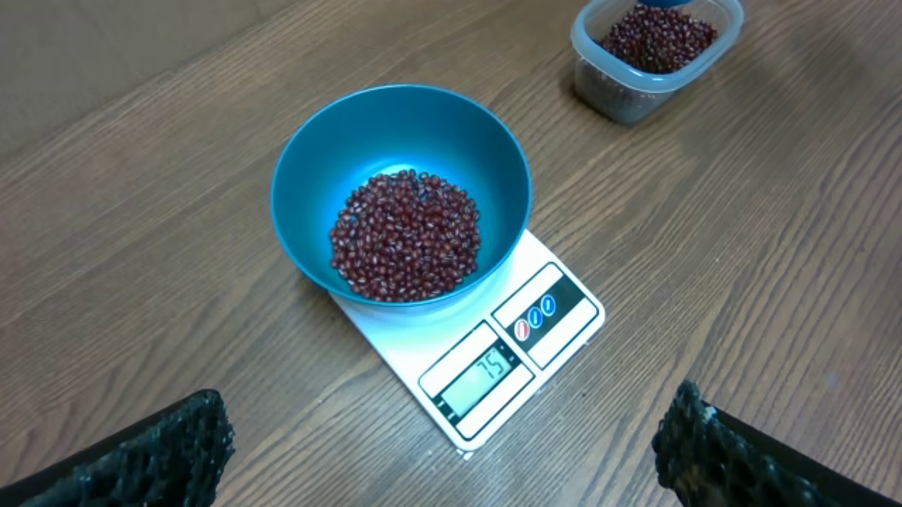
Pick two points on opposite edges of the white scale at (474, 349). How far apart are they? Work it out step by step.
True size: about 15.2 cm
Edges: (399, 378), (548, 249)
Size in pixels = sqrt((548 - 399)^2 + (378 - 249)^2) = 197 px
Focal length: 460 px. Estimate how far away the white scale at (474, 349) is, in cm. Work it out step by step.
Distance from the camera = focal length * true size / size in pixels = 460 * 15.2 / 197 = 35.5 cm
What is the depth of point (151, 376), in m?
0.338
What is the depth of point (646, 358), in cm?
35.3
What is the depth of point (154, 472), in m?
0.074
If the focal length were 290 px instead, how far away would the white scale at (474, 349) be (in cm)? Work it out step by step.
Distance from the camera = focal length * true size / size in pixels = 290 * 15.2 / 197 = 22.4 cm
